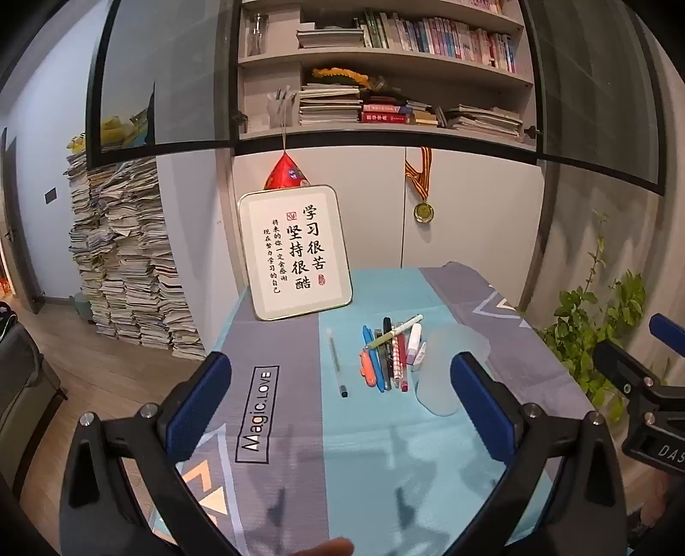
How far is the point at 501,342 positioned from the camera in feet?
1.286

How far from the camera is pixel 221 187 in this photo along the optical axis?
67.9 cm

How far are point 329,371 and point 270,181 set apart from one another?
1.697 ft

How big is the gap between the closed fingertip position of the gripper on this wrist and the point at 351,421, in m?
0.208

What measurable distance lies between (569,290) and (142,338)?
1965 millimetres

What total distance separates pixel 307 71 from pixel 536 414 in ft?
3.335

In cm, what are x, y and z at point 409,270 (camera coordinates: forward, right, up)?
(64.8, 16.5, 2.2)

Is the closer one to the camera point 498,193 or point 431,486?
point 431,486

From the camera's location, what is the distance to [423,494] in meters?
0.192

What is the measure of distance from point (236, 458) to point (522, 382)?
1.309 ft

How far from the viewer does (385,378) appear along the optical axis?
13.60 inches

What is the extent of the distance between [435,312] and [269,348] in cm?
31.1

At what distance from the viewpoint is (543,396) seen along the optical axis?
0.270 meters

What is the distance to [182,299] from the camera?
94.4 cm

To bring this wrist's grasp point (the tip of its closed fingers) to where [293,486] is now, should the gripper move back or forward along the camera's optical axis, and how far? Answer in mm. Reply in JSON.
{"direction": "forward", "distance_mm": 76}

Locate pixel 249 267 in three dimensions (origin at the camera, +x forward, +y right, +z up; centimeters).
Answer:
(45.9, -17.2, 2.1)

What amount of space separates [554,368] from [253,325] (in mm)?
540

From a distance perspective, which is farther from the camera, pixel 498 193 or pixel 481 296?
pixel 498 193

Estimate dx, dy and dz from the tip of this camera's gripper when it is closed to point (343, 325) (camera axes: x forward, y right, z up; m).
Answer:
(0.330, 0.001, -0.046)

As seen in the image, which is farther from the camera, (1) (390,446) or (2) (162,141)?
(2) (162,141)

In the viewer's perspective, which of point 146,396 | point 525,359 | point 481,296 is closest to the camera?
point 525,359

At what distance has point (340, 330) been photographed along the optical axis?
1.467 feet

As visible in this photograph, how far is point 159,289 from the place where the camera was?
36.85 inches

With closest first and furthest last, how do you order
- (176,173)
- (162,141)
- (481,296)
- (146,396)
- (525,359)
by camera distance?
(525,359) → (162,141) → (481,296) → (176,173) → (146,396)

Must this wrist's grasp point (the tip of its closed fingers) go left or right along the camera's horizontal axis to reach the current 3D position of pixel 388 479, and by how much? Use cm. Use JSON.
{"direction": "right", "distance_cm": 4.7}

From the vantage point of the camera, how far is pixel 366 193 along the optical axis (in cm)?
74.2

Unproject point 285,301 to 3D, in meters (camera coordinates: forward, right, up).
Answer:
(0.478, -0.107, -0.041)
